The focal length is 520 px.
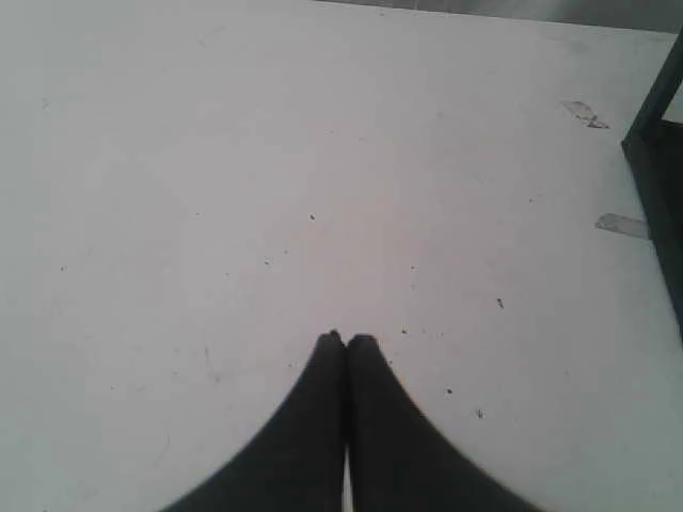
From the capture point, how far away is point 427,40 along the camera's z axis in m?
0.616

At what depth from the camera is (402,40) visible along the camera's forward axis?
0.614 metres

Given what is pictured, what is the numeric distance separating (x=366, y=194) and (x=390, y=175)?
0.032m

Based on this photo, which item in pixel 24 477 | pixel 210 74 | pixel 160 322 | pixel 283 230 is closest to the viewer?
pixel 24 477

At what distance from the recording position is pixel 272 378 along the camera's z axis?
25.5 centimetres

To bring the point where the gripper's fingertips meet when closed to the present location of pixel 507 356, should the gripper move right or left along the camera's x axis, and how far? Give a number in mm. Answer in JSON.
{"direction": "right", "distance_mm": 86}

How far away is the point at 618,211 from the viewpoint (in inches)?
15.06

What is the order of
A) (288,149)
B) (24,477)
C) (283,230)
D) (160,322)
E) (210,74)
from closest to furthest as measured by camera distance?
(24,477)
(160,322)
(283,230)
(288,149)
(210,74)

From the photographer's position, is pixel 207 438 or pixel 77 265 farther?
pixel 77 265

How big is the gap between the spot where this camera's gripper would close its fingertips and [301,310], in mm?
170

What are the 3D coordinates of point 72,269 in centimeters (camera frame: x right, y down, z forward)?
(-15.1, 2.1, 29.9)

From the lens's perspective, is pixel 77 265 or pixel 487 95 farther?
pixel 487 95

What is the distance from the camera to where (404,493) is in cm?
6.2

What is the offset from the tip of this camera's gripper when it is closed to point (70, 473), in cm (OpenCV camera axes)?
(-11.1, 6.6, 9.7)

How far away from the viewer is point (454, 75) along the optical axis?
1.790ft

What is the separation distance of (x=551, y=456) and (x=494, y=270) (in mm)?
116

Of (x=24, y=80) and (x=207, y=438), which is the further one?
(x=24, y=80)

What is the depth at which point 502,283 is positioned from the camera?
12.48 inches

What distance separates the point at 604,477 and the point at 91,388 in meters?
0.233

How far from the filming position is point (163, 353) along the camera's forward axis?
0.859ft

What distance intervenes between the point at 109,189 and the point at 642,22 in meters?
0.708

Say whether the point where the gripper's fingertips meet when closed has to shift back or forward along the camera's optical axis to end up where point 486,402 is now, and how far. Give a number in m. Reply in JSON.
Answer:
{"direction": "forward", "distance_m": 0.135}

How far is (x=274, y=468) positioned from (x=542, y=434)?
0.701 ft

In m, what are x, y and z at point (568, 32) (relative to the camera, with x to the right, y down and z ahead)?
(0.287, -0.251, 0.667)

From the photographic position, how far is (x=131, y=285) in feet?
0.962

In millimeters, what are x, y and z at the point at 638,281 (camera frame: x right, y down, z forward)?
(185, 30, 329)

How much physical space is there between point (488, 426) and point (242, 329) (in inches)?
5.11
